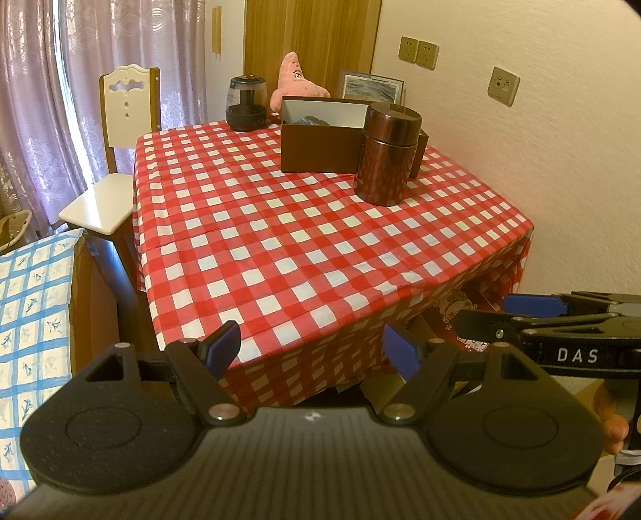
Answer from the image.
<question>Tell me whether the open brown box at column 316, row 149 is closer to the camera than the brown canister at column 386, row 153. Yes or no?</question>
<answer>No</answer>
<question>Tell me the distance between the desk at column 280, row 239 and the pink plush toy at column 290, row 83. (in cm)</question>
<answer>Around 60.5 centimeters</answer>
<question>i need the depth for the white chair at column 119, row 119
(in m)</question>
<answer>Around 1.065 meters</answer>
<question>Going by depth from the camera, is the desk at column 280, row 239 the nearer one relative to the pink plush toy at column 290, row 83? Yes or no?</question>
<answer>Yes</answer>
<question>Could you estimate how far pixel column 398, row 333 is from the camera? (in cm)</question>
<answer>Around 12.0 centimeters</answer>
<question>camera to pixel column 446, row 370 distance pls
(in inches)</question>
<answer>Around 3.0 inches</answer>
